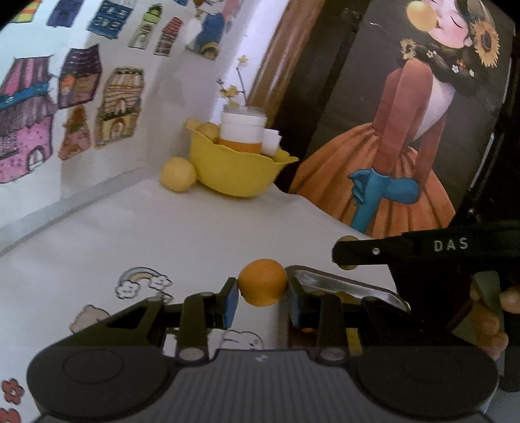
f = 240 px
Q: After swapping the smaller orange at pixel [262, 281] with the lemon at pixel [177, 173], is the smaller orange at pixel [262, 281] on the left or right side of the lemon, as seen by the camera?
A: Left
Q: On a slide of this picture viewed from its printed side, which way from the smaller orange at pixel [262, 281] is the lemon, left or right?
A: Left
